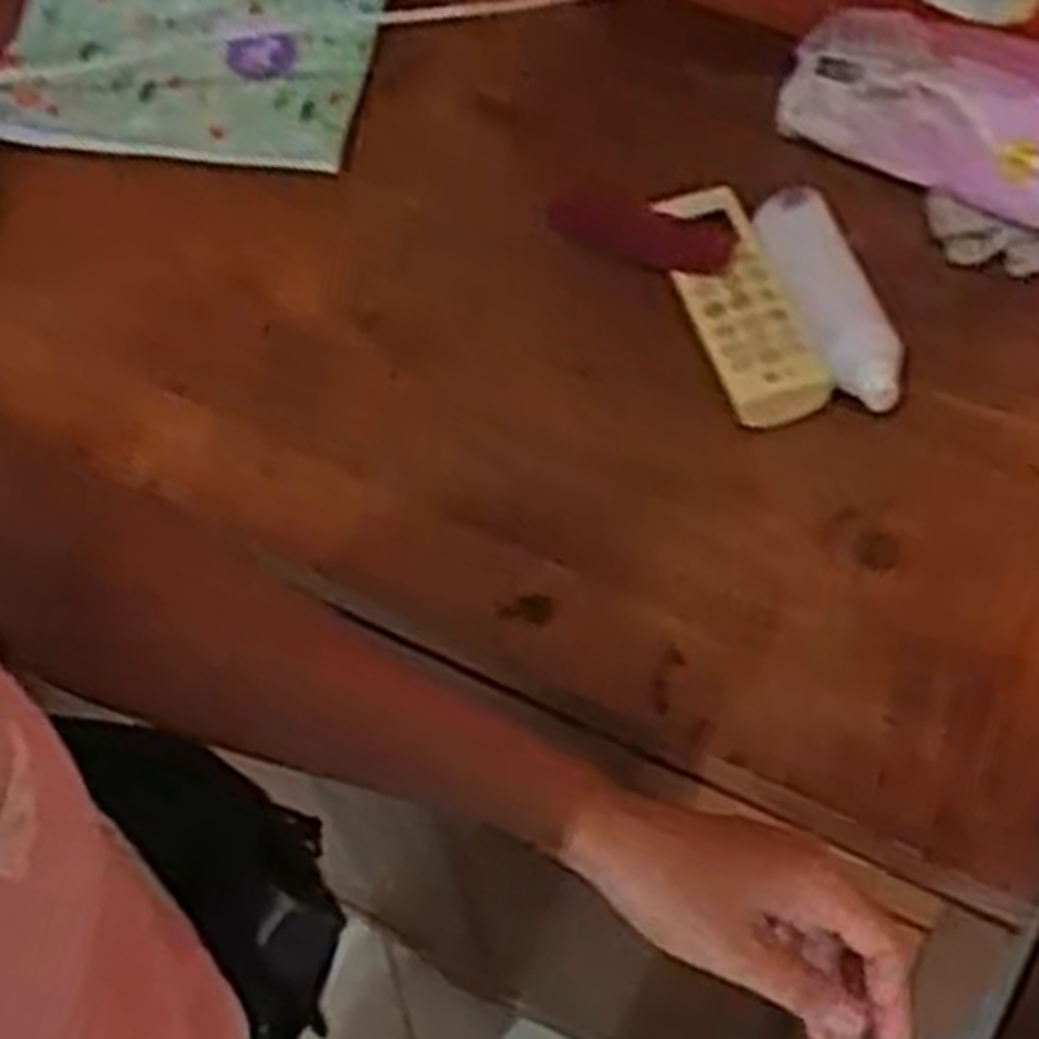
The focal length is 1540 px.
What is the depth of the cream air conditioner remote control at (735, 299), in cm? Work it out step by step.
Opposite edges: (681, 194), (796, 423)
Real size across the line of sight ≈ 13.4 cm
Size in pixels = sqrt((796 - 681)^2 + (423 - 194)^2) = 256 px
Depth = focal length * real size / size in pixels = 1540 * 13.4 / 256 = 80.6 cm
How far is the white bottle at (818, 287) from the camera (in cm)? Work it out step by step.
Opposite edges: (774, 193), (892, 410)
Real size across the line of sight ≈ 12.8 cm
Size in pixels = sqrt((892 - 774)^2 + (410 - 193)^2) = 247 px
Depth = focal length * real size / size in pixels = 1540 * 12.8 / 247 = 79.8 cm
